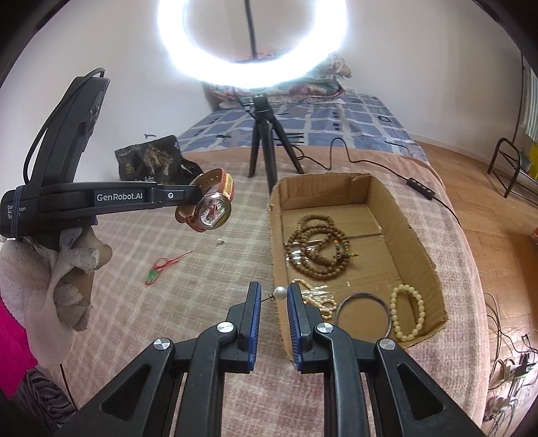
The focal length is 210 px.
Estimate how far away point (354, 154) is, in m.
0.464
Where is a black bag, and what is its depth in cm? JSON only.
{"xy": [159, 161], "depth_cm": 36.7}
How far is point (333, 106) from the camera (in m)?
0.846
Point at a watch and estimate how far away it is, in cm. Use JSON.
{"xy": [212, 211], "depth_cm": 15.6}
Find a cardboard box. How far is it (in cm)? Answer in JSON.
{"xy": [393, 257], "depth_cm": 25.6}
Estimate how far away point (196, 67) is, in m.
0.217
